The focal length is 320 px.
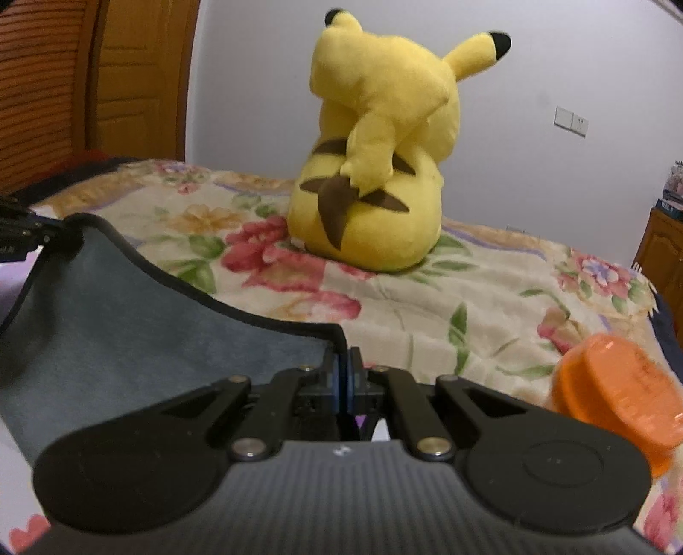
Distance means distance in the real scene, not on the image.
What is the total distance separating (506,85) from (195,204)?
4.172 feet

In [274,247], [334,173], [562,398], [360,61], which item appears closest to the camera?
[562,398]

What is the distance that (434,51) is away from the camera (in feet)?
3.43

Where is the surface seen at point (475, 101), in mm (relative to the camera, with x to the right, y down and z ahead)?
(560, -758, 1101)

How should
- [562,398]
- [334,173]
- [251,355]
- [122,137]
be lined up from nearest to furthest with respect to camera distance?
[562,398]
[251,355]
[334,173]
[122,137]

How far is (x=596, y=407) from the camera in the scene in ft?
0.27

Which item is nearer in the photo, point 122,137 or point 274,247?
point 274,247

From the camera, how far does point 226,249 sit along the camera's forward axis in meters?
0.45

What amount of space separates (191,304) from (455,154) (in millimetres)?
1331

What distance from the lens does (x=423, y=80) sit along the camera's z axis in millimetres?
318

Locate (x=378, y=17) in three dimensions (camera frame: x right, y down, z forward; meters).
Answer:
(0.155, -1.161, 1.030)

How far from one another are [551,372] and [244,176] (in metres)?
0.78

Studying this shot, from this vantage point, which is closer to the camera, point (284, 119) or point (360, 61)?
point (360, 61)

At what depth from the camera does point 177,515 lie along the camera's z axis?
33 mm

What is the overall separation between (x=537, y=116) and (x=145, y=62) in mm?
1851

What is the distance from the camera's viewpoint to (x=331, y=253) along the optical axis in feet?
1.43

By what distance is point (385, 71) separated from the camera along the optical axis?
0.32m

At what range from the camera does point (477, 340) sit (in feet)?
1.12

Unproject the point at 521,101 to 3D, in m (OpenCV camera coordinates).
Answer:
(0.756, -0.761, 1.029)

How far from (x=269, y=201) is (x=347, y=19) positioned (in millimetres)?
413

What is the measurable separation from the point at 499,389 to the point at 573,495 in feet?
0.91

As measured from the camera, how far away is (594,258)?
1.943ft
